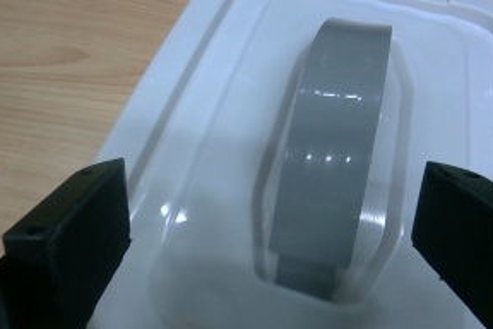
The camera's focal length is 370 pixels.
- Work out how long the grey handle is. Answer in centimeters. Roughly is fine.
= 9
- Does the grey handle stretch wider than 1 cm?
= Yep.
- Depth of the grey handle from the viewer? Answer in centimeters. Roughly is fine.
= 11
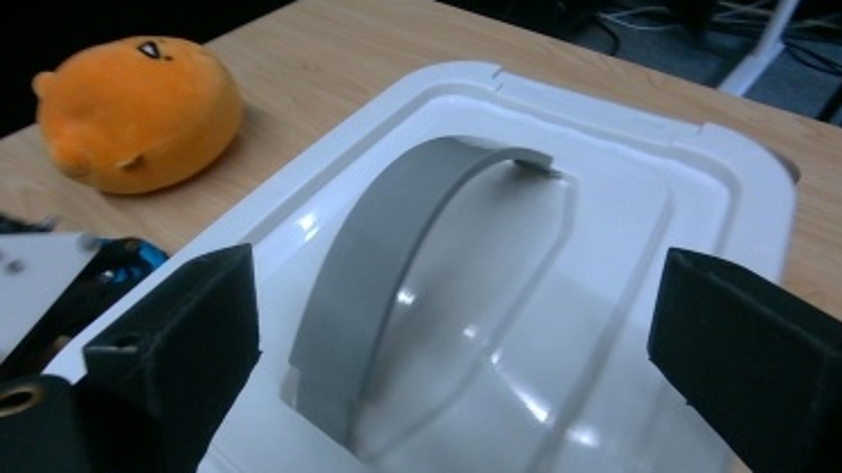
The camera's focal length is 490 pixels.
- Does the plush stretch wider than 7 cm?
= Yep.
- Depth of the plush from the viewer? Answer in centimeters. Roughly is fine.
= 34
